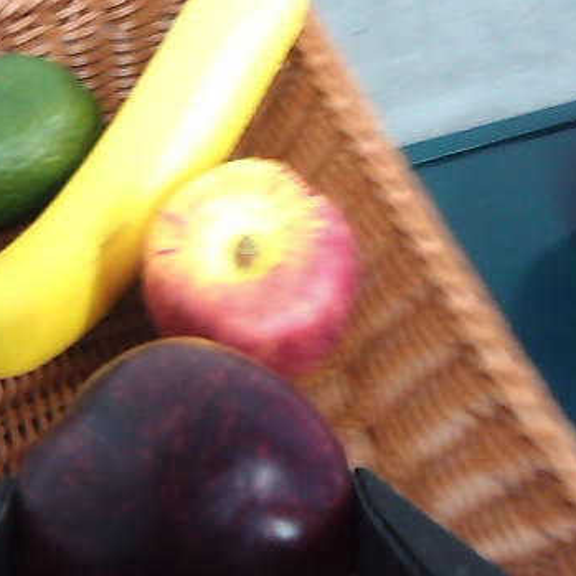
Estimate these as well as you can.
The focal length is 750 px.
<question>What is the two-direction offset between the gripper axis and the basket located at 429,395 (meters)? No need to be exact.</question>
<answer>0.08 m to the right and 0.04 m down</answer>
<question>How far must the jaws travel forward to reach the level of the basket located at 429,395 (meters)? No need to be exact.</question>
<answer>0.11 m</answer>
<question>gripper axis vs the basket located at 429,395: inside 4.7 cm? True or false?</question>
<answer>false</answer>
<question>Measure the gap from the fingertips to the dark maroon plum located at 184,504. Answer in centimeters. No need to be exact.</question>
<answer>3 cm</answer>
